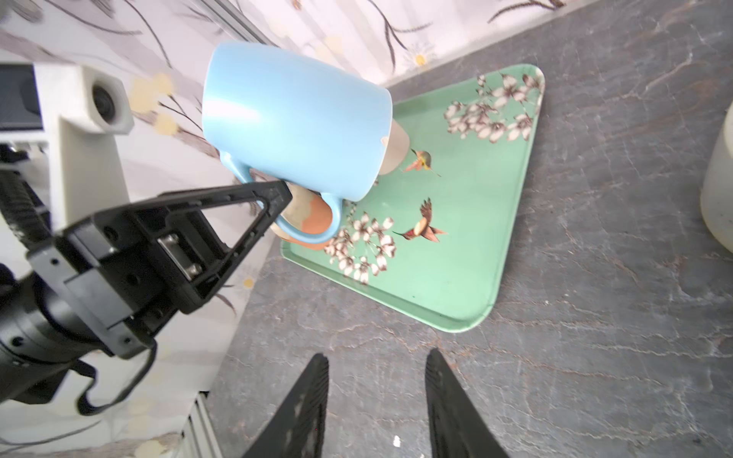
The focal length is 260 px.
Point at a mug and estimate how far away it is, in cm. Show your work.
Location: (294, 118)
Endpoints: (202, 111), (377, 176)
Apparent size = sqrt((377 - 202)^2 + (176 - 111)^2) = 187 px
Actual size ≈ 10.7 cm
Depth = focal length * actual size / apparent size = 260 * 10.7 / 187 = 14.9 cm
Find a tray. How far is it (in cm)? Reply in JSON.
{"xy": [456, 257], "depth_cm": 29.1}
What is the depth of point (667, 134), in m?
0.213
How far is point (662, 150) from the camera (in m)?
0.211
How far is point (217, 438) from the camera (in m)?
0.470
